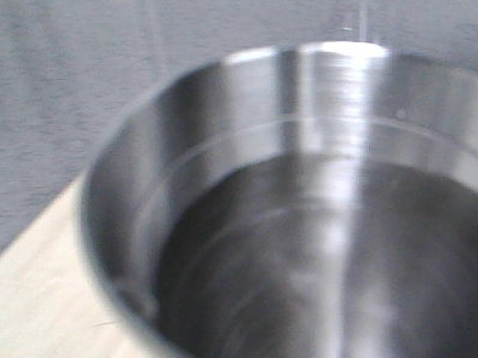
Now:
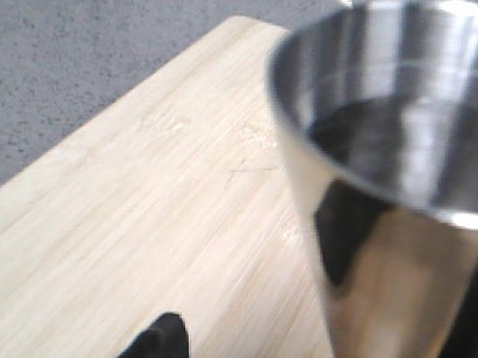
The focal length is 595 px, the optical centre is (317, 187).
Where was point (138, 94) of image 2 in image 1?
[19, 249]
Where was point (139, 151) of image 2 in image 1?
[12, 317]
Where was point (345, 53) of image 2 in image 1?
moved
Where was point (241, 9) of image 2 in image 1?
hidden
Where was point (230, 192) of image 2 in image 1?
[93, 351]
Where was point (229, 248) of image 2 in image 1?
out of view
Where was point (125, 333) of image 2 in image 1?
out of view
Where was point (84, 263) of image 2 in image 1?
out of view
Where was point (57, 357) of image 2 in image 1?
out of view
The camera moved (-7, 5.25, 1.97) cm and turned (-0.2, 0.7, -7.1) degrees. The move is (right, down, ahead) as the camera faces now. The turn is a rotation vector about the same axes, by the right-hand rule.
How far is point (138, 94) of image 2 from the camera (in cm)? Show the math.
Same point in image 1: (19, 249)
Lens distortion: small
Without the rotation = (19, 249) rotated by (0.2, -0.7, 7.1) degrees = (5, 209)
Parallax in x = 5 − 138 = -133 px
Pixels from centre = 5 − 317 = -312 px
Depth = (focal length × move right − pixels from centre × move ahead) ÷ parallax = (595 × (-7) − (-312) × 1.97) ÷ (-133) = (-4165 − (-614.64)) ÷ (-133) = -3550.36 ÷ (-133) = 26.7 cm
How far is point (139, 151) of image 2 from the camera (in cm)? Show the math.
Same point in image 1: (12, 317)
Lens distortion: small
Without the rotation = (12, 317) rotated by (0.2, -0.7, 7.1) degrees = (-11, 276)
Parallax in x = -11 − 139 = -150 px
Pixels from centre = -11 − 317 = -328 px
Depth = (focal length × move right − pixels from centre × move ahead) ÷ parallax = (595 × (-7) − (-328) × 1.97) ÷ (-150) = (-4165 − (-646.16)) ÷ (-150) = -3518.84 ÷ (-150) = 23.5 cm
